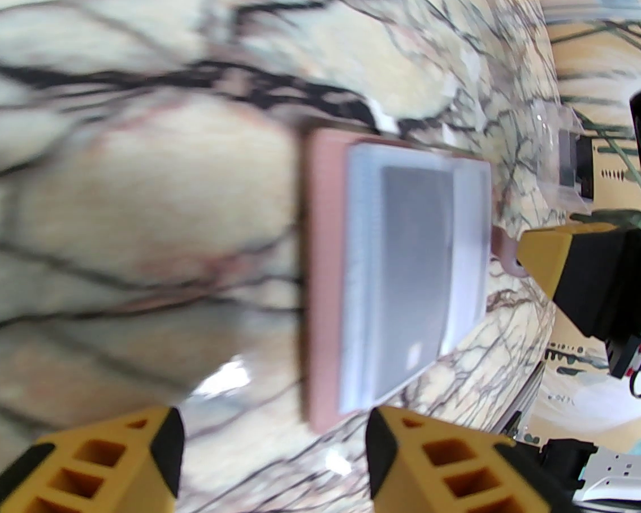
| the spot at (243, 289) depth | 11.0 cm |
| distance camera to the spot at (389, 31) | 14.8 cm |
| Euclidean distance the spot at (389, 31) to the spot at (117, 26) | 12.2 cm |
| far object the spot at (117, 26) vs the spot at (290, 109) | the spot at (290, 109) |
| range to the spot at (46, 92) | 6.2 cm |
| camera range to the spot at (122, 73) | 7.5 cm |
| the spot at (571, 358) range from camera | 62.0 cm |
